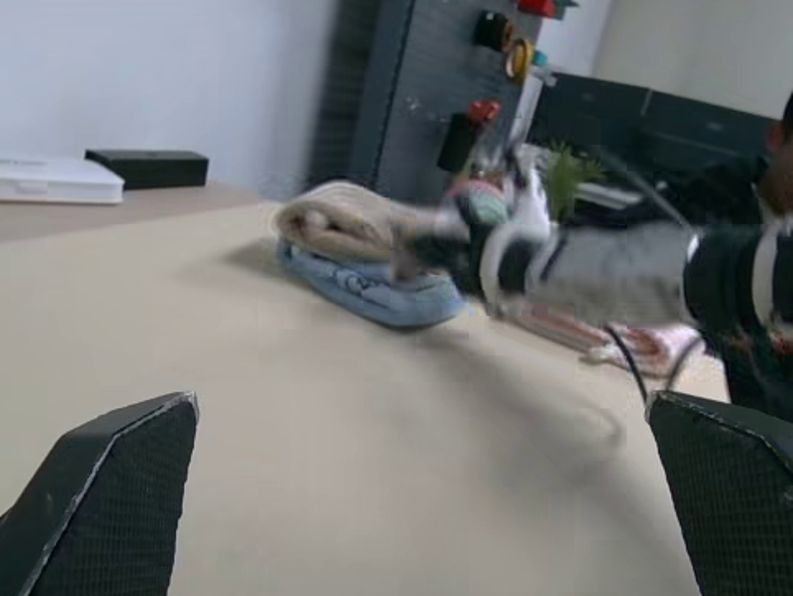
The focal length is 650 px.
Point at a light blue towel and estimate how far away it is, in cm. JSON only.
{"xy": [423, 302], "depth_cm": 56.1}
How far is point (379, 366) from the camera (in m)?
0.47
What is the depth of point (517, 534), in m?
0.32
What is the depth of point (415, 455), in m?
0.36
